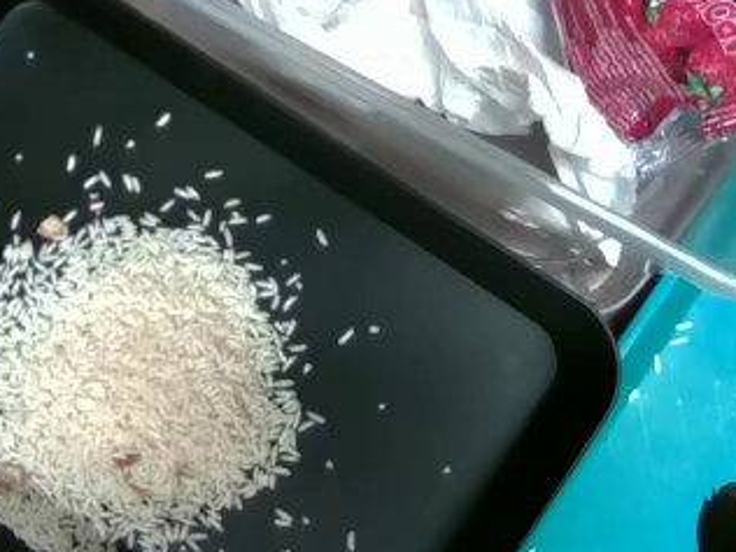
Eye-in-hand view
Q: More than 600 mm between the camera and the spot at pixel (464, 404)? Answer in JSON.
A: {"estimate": false}
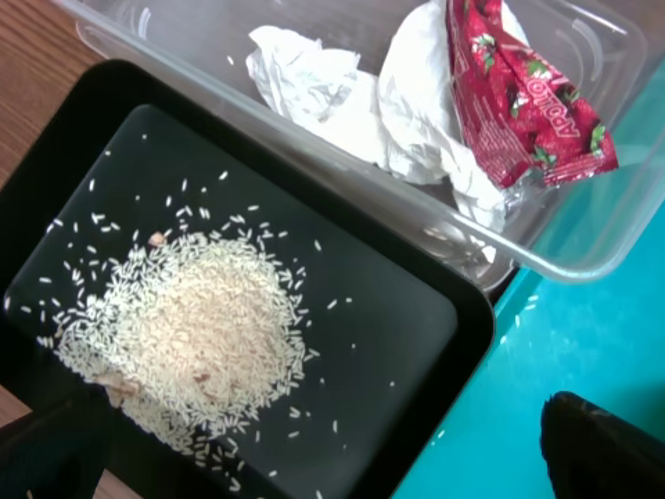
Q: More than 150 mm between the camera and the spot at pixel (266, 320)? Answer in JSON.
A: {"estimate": true}
